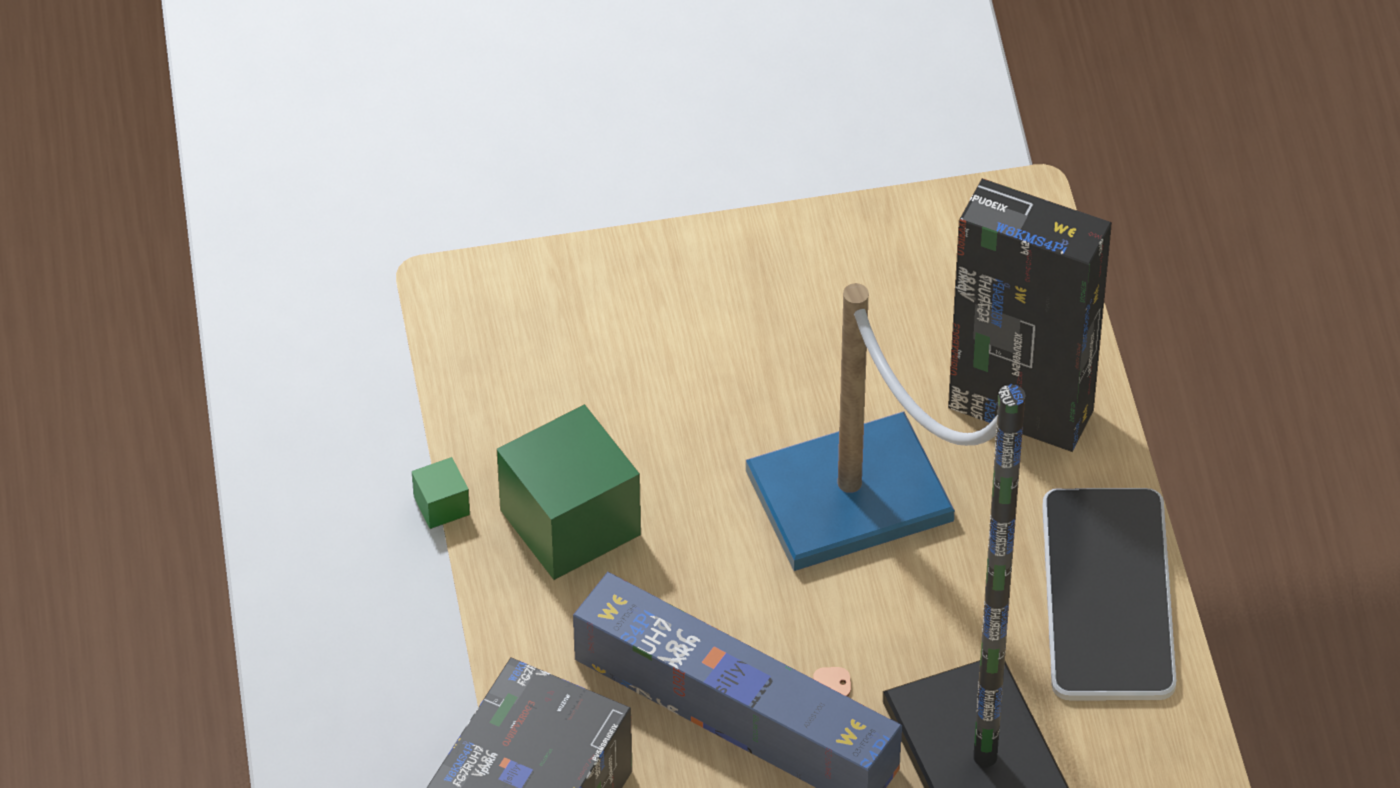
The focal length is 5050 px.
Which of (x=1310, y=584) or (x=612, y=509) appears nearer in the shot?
(x=612, y=509)

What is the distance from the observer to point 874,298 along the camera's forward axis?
3.092 m

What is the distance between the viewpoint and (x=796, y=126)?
317.8 centimetres

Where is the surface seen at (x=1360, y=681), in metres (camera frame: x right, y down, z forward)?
(0.511, 0.222, 3.905)

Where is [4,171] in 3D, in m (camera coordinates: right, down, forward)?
(-0.582, -0.186, 4.225)

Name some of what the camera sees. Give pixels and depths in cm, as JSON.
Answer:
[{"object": "block", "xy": [440, 492], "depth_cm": 297.1}]

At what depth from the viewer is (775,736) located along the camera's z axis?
2859 millimetres

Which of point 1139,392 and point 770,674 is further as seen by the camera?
point 1139,392

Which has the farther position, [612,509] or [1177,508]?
[1177,508]

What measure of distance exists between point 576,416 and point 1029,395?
0.270m

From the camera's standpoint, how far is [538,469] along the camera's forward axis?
2937 millimetres

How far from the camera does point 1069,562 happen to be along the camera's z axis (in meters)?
2.960

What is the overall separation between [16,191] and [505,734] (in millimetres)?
1511

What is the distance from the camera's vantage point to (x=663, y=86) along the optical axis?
319.9 centimetres

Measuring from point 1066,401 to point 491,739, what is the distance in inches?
16.43

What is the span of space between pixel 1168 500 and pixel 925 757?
3.855ft

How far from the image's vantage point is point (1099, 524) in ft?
9.766

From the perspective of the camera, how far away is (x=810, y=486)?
298.6cm
